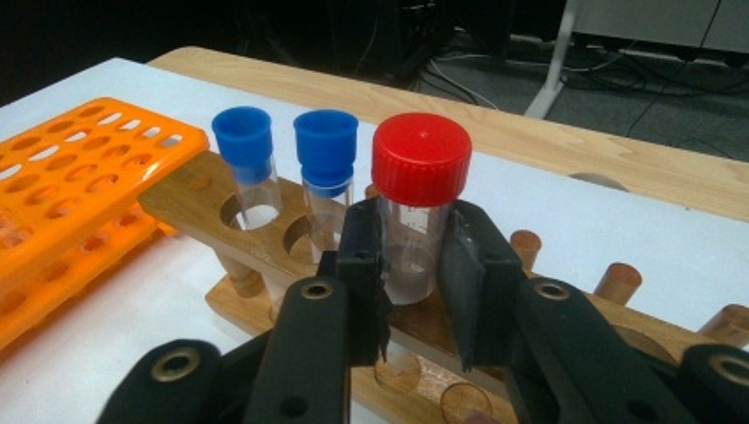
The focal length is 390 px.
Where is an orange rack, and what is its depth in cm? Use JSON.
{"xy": [87, 159], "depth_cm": 23.2}
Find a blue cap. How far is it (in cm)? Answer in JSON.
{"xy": [241, 124], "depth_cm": 11.1}
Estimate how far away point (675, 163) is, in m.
0.29
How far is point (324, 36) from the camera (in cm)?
142.9
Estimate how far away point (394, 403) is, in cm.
15.3
